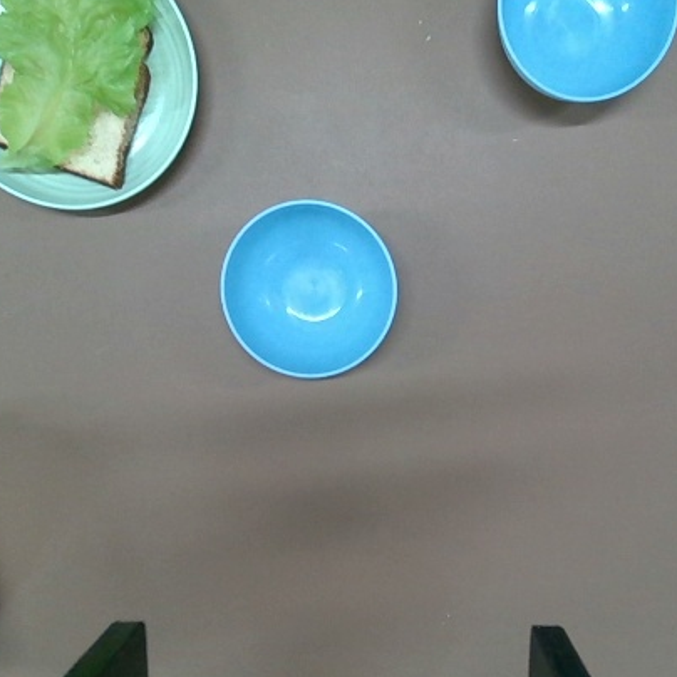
- how much left or right till im lined up with the small round matte blue bowl at 307,277
(Unit: m) Reply in plain English.
- The left-right offset of the small round matte blue bowl at 307,277 with respect to the end effector is 0.052 m left.
- Up or down, and how much, to bring the fingers in line with the small round matte blue bowl at 307,277 in the wrist camera picture? (Unit: m) Reply in plain English.
- The vertical component of the small round matte blue bowl at 307,277's offset from the gripper axis, in the wrist image, is 0.125 m up.
- If the hand keeps moving straight where it points, how far until the fingertips are level with the small round matte blue bowl at 307,277? (Unit: m) Reply in plain English.
- Projected onto the approach axis, the distance from the fingertips to the small round matte blue bowl at 307,277 comes to 0.383 m.
